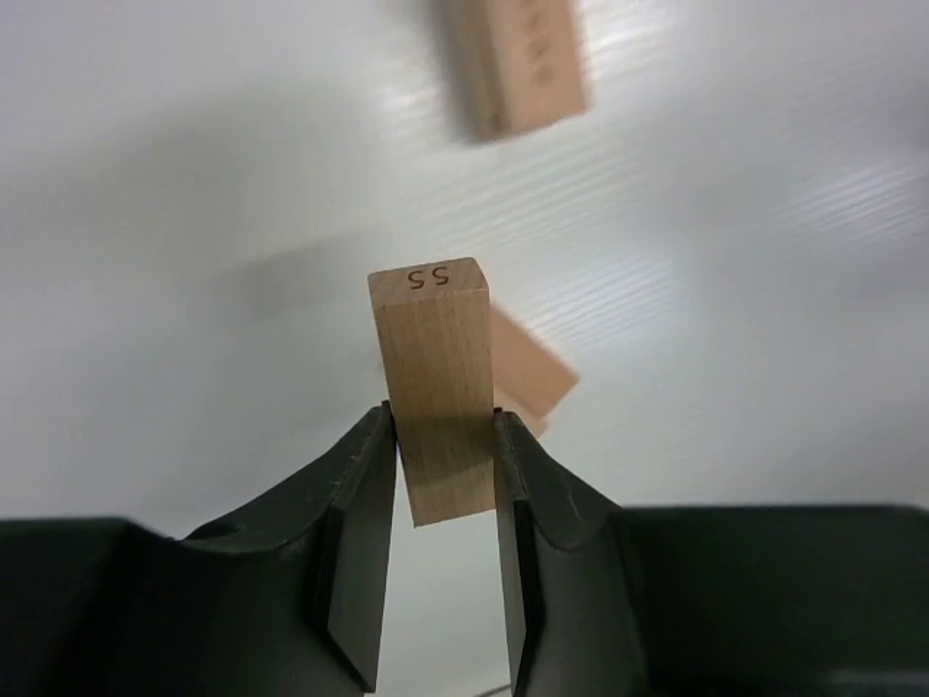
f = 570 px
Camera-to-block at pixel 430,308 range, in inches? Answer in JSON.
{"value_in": 4.7}
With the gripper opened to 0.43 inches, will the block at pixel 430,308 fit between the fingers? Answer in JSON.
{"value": false}
